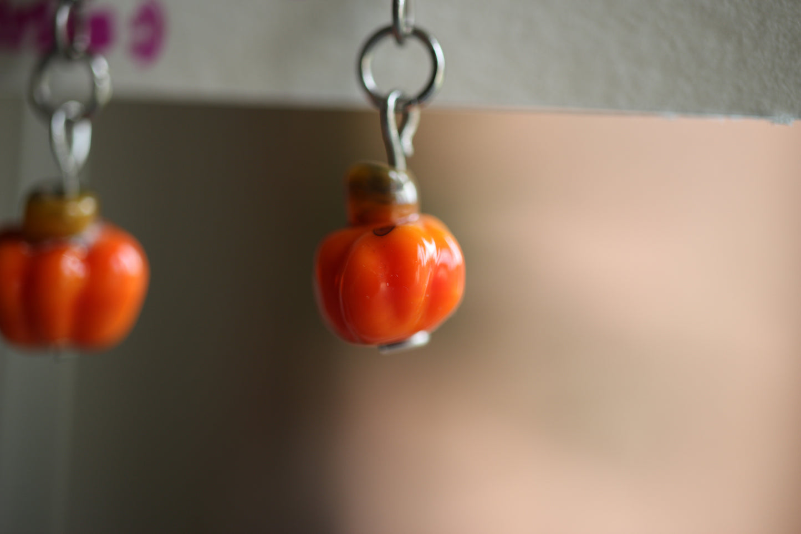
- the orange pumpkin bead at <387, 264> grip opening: 11 millimetres
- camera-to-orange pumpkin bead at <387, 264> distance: 63 millimetres
